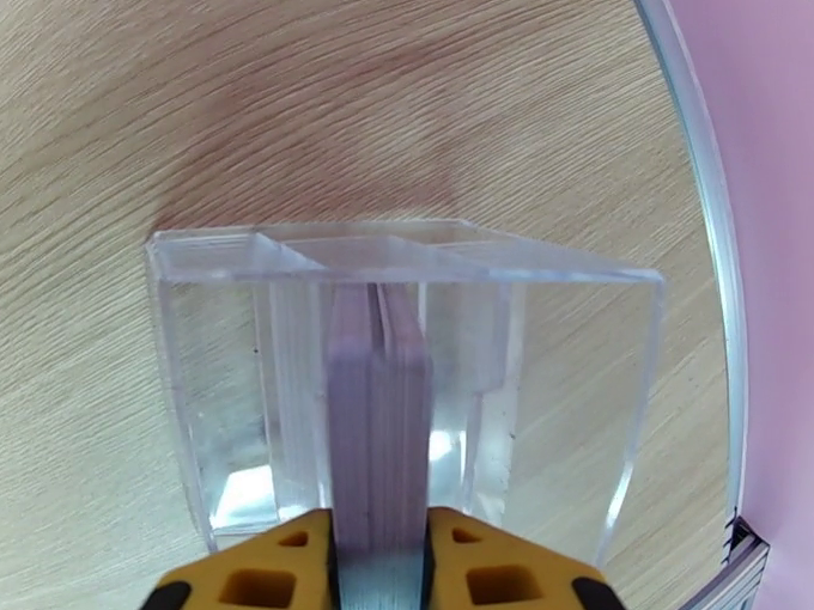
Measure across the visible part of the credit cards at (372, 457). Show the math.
True size ≈ 1.4 cm
Edges: (329, 457), (427, 457)
Size in the image = 427 - 329 = 98 px
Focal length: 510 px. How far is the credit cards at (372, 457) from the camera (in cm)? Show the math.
Depth = focal length * true size / size in the image = 510 * 1.4 / 98 = 7.3 cm
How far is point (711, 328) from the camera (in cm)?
19.0
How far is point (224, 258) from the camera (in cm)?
13.3
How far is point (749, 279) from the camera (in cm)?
24.1
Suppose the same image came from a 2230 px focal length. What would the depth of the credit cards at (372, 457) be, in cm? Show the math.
Depth = focal length * true size / size in the image = 2230 * 1.4 / 98 = 31.9 cm
